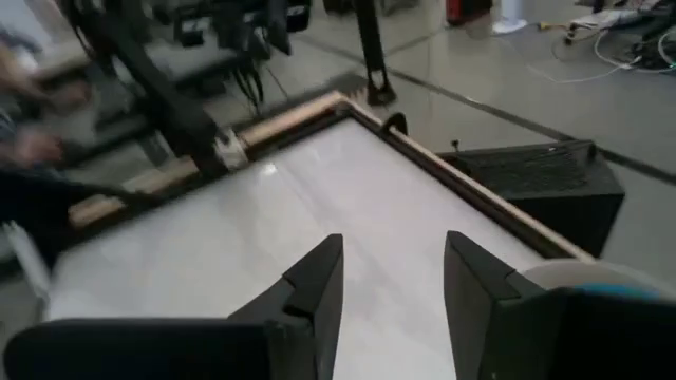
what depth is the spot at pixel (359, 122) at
34.1 inches
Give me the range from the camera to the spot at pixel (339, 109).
36.2 inches
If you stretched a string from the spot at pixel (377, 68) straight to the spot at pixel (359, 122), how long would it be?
82.6 inches
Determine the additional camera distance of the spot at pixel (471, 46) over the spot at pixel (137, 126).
87.1 inches
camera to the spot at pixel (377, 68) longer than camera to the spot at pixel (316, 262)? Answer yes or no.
Yes
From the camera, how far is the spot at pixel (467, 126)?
91.0 inches
